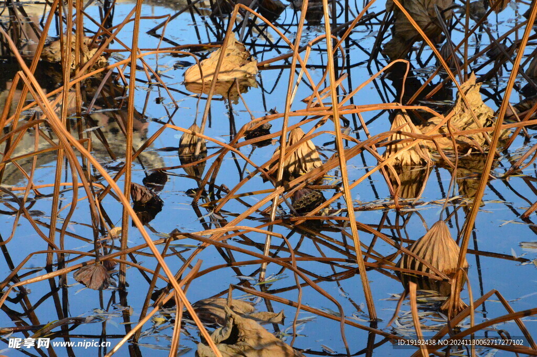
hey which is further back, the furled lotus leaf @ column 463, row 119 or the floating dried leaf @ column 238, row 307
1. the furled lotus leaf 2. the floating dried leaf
1
